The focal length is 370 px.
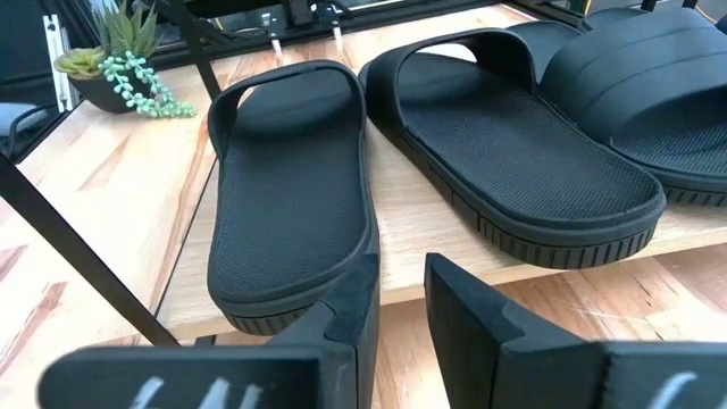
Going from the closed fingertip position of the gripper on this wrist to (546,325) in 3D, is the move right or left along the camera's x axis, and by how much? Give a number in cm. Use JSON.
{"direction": "right", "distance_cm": 2.0}

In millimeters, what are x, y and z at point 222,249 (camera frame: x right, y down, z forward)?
(-69, 20, 170)

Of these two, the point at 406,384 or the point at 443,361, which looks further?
the point at 406,384

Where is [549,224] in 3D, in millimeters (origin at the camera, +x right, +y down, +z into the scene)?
(74, 8, 153)

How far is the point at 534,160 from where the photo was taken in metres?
0.19

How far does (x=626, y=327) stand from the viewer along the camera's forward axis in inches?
7.64

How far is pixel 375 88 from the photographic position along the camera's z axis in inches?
10.00

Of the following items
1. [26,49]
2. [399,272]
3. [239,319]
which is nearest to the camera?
[239,319]

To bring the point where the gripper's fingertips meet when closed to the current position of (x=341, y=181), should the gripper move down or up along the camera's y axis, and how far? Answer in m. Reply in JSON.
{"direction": "up", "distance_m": 0.031}

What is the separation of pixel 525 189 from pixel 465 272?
0.10 metres

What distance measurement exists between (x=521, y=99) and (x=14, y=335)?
1.214 feet

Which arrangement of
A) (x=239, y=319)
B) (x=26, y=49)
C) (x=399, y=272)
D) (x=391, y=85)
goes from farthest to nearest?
(x=26, y=49) > (x=391, y=85) > (x=399, y=272) > (x=239, y=319)

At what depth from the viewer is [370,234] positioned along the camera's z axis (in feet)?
0.54

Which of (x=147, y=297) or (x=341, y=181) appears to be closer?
(x=341, y=181)

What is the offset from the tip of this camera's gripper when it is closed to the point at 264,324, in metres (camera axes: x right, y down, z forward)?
(-0.053, 0.029, 0.038)

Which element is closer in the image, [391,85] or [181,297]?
[181,297]

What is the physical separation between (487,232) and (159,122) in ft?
1.51

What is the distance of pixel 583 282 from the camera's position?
0.709 ft

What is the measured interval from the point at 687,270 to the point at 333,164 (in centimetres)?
21.7

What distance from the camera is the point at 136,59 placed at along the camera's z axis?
48.2cm

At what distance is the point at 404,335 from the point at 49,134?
0.56 metres

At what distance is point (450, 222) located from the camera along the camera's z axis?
20.3cm

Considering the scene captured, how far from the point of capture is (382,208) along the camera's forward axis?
221 millimetres

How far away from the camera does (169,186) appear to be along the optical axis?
0.36 metres

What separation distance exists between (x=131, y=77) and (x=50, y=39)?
0.22 m

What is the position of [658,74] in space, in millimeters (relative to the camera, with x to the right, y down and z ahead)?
(155, -71, 197)

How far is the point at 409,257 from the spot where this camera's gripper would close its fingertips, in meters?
0.08
